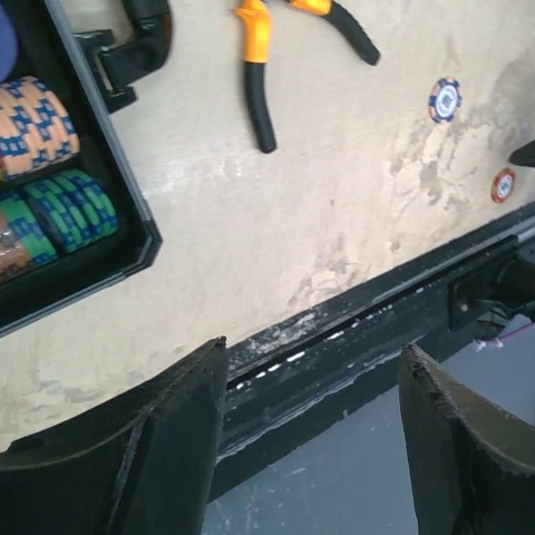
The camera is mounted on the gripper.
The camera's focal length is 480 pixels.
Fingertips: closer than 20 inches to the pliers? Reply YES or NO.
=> YES
